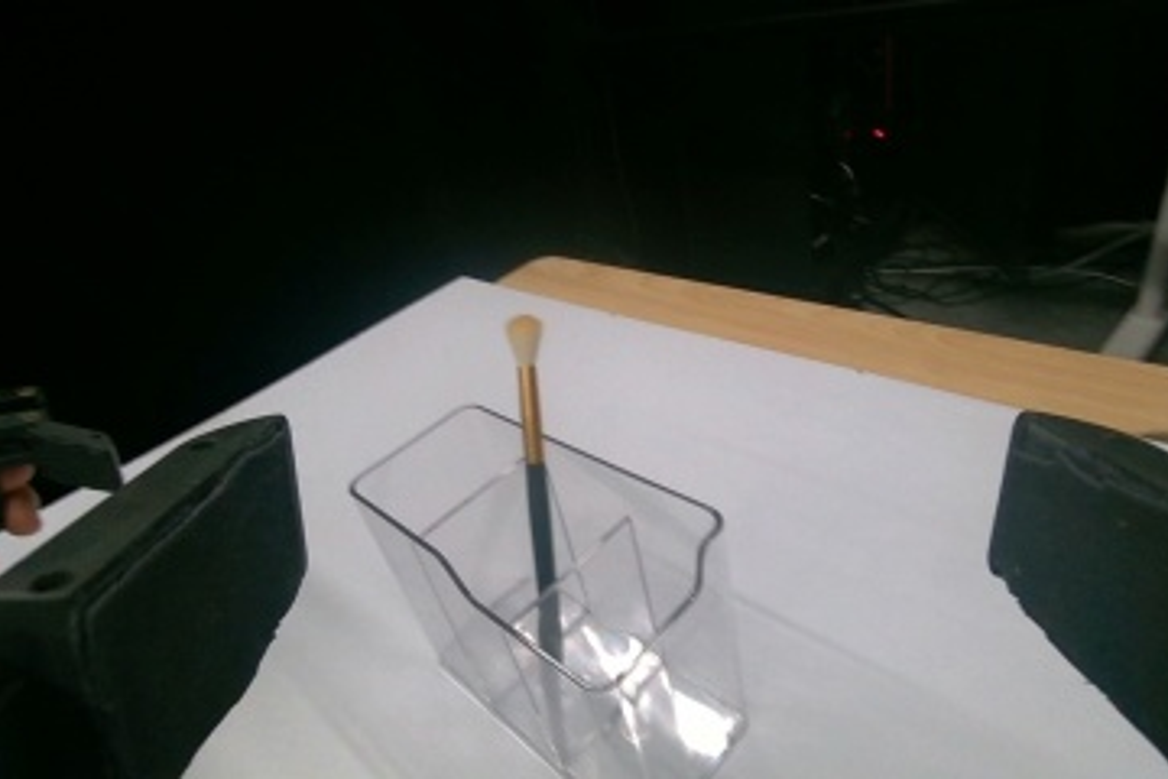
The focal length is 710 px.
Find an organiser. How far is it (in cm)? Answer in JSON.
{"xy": [429, 537], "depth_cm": 23.6}
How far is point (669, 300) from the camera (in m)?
0.598
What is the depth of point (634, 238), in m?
1.673
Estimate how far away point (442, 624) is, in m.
0.263
